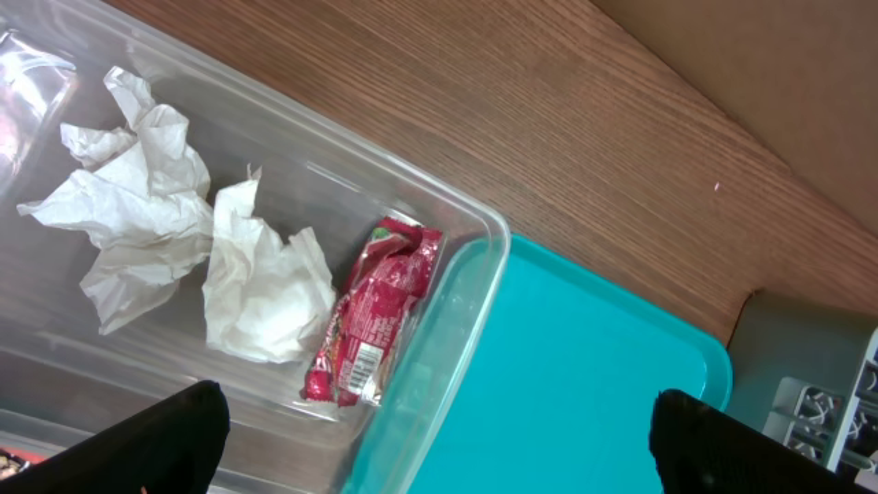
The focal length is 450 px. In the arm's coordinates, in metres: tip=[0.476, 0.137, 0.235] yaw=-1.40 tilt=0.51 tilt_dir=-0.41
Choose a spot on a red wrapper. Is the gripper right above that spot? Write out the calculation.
Red wrapper: pixel (373, 314)
Going straight down, the gripper lands at: (346, 288)
Offset right in the image: about 0.019 m
Offset up in the image: about -0.020 m
Image right, in the arm's axes = (cos(yaw), sin(yaw)) = (cos(-1.40), sin(-1.40)) = (0.170, -0.985)
Image up, in the arm's axes = (-sin(yaw), cos(yaw)) = (0.985, 0.170)
Move = offset right * image right + offset up * image up = 0.019 * (0.170, -0.985) + (-0.020) * (0.985, 0.170) = (-0.016, -0.022) m
New position = tip + move = (0.476, 0.137) + (-0.016, -0.022) = (0.460, 0.115) m
Distance to move = sqrt((-0.016)^2 + (-0.022)^2) = 0.027 m
Lined up (within 0.02 m)? 0.027 >= 0.02, so no
